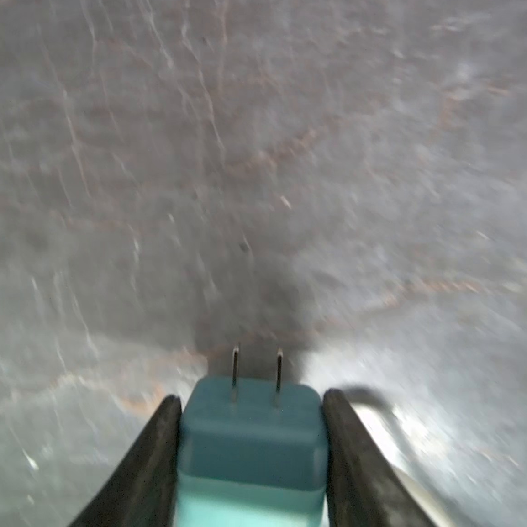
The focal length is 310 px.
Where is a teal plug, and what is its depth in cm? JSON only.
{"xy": [252, 450], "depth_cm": 7.3}
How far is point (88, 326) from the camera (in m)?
0.112
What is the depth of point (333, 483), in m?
0.081
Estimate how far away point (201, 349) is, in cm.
11.3
